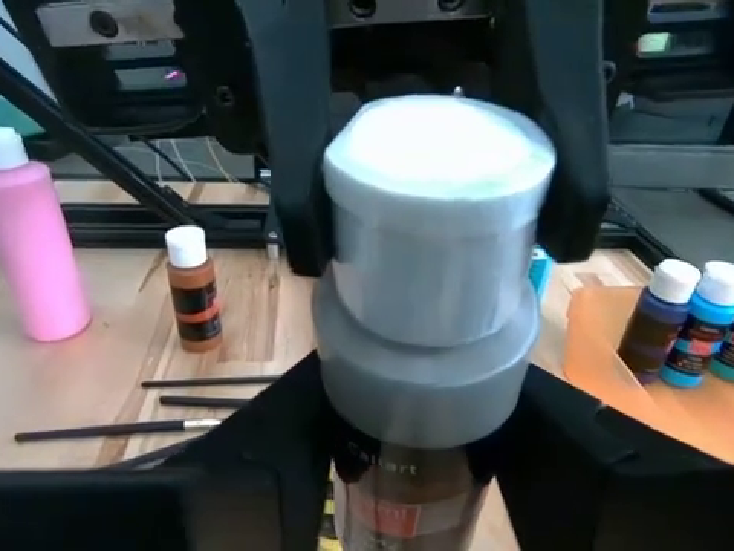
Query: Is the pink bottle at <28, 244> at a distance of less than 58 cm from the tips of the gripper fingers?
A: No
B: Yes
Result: B
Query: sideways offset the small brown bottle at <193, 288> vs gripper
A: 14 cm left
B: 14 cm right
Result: A
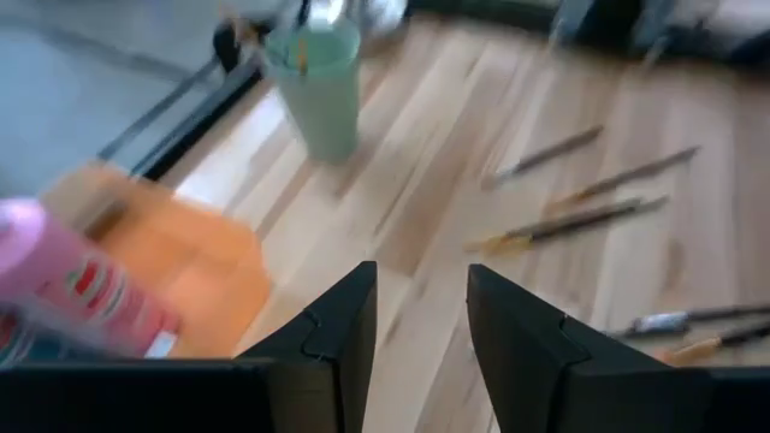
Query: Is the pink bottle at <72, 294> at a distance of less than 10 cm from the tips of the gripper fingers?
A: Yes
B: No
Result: B
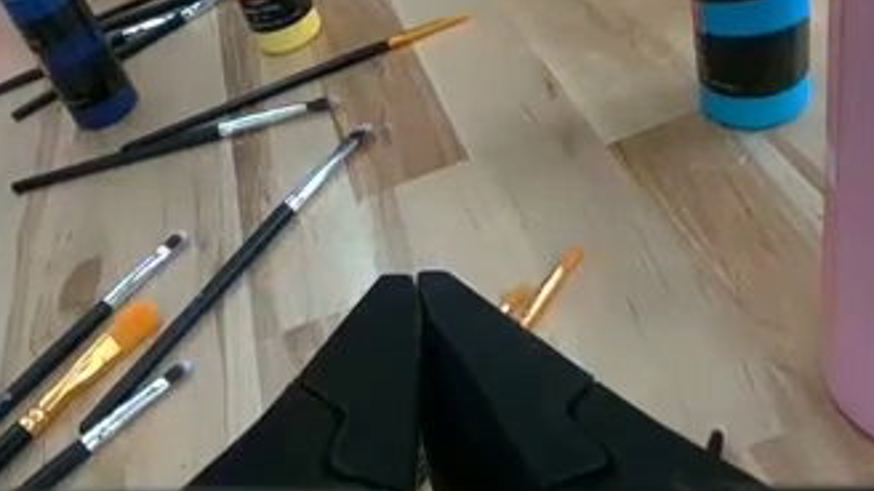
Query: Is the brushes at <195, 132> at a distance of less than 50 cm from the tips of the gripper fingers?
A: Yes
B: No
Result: A
